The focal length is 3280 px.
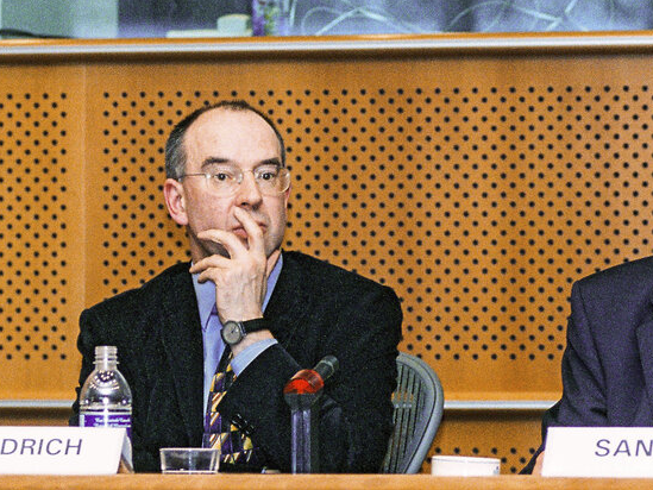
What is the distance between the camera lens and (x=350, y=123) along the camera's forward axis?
756cm

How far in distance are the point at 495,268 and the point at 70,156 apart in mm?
1025

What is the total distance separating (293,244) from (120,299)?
1.47 m

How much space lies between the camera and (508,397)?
735 cm

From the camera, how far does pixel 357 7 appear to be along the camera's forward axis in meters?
12.4

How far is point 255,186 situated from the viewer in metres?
5.86

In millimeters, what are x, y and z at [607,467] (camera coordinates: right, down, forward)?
(328, 261, 3852)

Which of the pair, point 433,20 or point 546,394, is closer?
point 546,394

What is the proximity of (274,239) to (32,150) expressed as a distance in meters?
1.86

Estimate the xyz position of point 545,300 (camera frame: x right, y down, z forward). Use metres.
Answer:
(0.49, 0.13, 7.44)

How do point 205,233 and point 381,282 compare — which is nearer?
point 205,233

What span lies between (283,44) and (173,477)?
146 inches

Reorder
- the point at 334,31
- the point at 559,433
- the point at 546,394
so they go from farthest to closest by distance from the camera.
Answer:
the point at 334,31 → the point at 546,394 → the point at 559,433

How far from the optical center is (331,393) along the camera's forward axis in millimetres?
5622

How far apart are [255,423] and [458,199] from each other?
2236 mm

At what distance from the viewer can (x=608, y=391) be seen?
5.45 meters

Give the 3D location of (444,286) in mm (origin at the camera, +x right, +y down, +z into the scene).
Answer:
(267, 93, 7469)

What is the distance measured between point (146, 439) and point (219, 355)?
255mm

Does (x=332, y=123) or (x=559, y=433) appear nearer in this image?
(x=559, y=433)

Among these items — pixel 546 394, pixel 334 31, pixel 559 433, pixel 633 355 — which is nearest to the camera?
pixel 559 433

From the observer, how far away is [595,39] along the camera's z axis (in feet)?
24.1

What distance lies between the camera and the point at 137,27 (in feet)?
40.1

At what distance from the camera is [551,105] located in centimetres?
748
